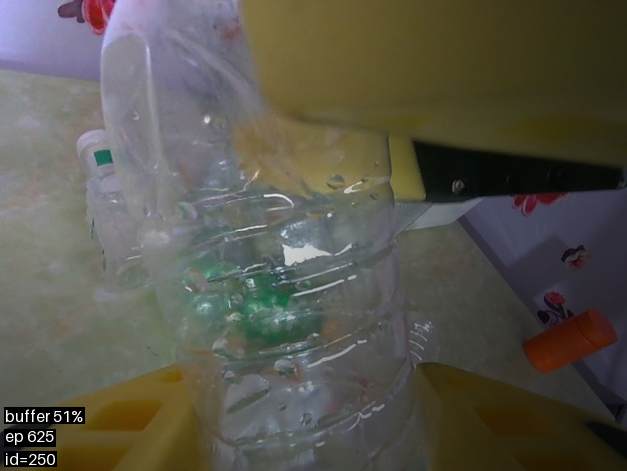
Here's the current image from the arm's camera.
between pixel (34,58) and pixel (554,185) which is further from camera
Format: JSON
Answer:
{"estimate": "pixel (34,58)"}
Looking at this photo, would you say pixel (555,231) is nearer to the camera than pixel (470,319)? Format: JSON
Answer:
{"estimate": false}
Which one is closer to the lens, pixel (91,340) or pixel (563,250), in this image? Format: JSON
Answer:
{"estimate": "pixel (91,340)"}
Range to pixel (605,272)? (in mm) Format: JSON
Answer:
{"estimate_mm": 639}
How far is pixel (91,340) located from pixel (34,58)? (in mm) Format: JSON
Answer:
{"estimate_mm": 367}
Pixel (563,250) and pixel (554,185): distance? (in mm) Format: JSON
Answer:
{"estimate_mm": 688}
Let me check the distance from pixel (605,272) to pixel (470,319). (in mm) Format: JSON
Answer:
{"estimate_mm": 274}
